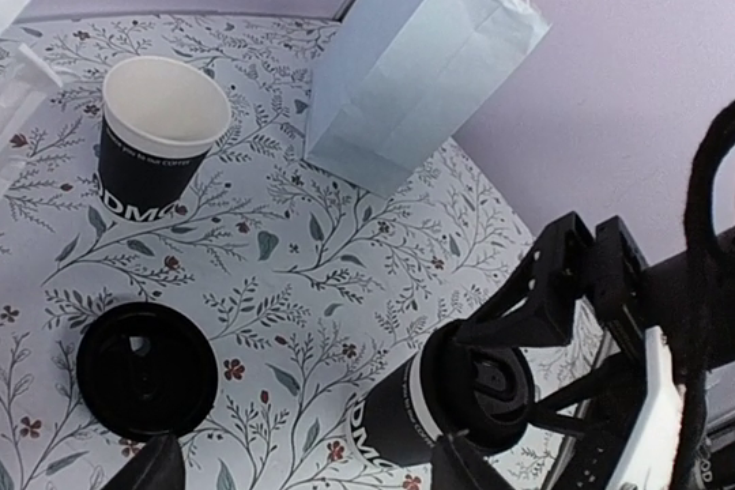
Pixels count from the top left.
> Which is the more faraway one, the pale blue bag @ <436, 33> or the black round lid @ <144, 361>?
The pale blue bag, I'd say.
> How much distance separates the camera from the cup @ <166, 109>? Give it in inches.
Approximately 13 inches.
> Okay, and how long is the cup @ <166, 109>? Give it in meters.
I'd guess 0.12 meters.
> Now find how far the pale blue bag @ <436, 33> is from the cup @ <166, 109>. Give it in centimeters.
24 centimeters or so.
